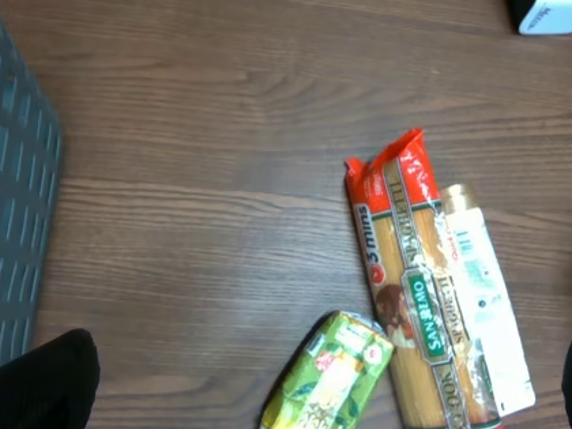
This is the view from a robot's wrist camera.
**How far does the TCP still need to travel forward to reach the level of the green packet in inches? Tell me briefly.**
The green packet is 6.9 inches ahead.

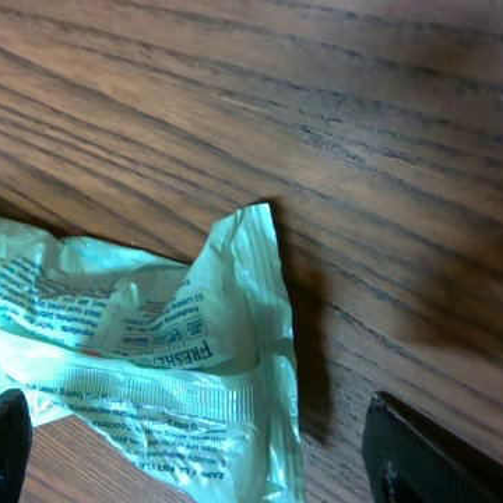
**How far does the TCP still need to travel forward to reach the level of the teal packet in inches? Tell me briefly.**
The teal packet is 0.7 inches ahead.

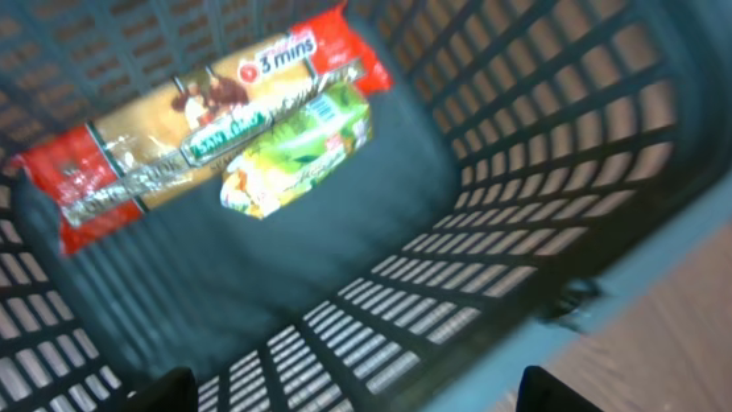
**How far does the TCP still need to travel forward to reach the level of the green packet in inches? Tell me briefly.**
The green packet is 10.6 inches ahead.

